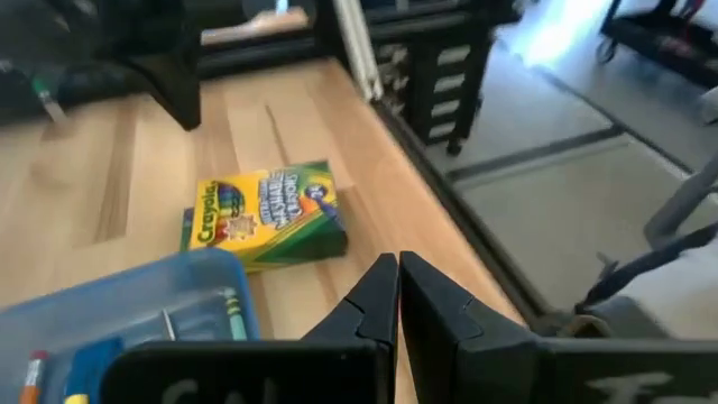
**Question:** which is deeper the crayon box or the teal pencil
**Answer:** The crayon box

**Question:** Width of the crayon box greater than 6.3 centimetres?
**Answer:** Yes

